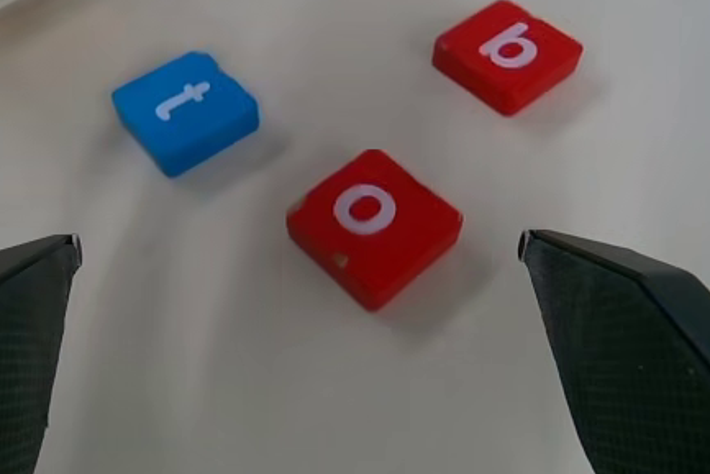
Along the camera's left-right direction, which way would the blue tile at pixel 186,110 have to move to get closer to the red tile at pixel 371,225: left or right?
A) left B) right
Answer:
B
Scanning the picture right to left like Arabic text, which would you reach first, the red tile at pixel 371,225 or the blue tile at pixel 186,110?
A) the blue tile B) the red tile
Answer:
B
